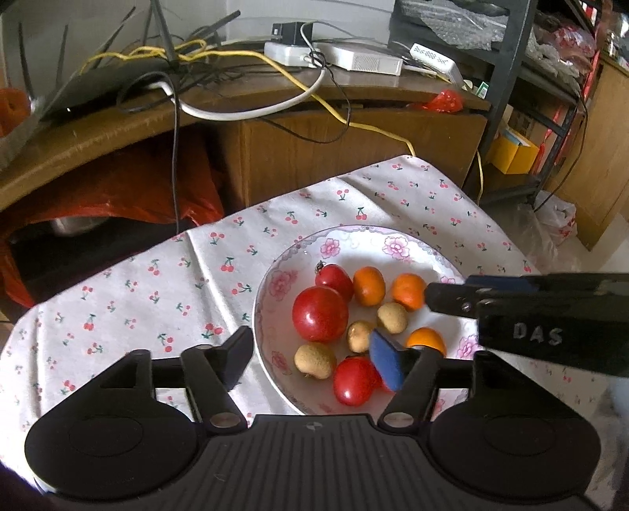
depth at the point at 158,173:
0.343m
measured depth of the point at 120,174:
0.297m
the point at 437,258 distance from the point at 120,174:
0.370m
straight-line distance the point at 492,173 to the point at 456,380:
0.897m
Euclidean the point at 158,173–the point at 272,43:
0.299m
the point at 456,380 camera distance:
0.085m
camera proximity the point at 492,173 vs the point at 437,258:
The point at 437,258
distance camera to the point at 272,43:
0.399m
